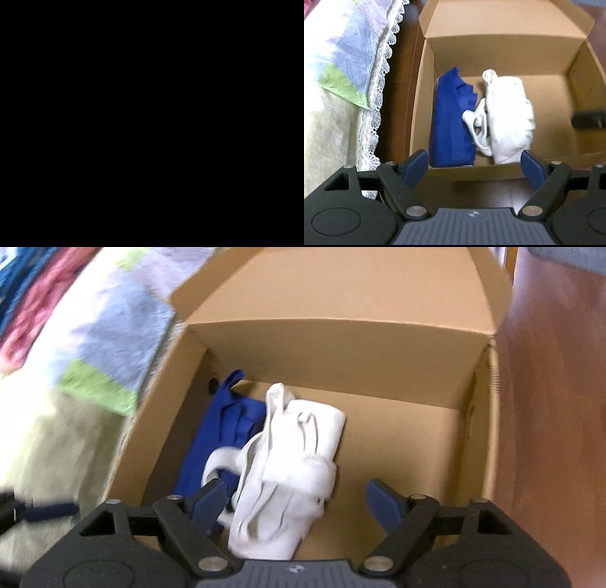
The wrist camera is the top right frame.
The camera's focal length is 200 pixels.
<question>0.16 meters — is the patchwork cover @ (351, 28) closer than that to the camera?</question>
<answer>No.</answer>
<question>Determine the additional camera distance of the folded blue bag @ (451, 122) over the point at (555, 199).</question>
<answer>Close to 0.278 meters.</answer>
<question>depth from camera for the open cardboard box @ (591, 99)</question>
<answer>That's 0.314 meters.</answer>
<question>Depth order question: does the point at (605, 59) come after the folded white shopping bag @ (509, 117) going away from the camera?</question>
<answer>Yes.</answer>
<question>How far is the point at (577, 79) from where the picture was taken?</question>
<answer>About 0.366 meters.</answer>
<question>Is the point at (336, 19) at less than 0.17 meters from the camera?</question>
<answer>No.</answer>
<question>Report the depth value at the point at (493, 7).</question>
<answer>Looks like 0.409 meters.</answer>
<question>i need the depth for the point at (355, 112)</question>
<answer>Around 0.361 meters.</answer>
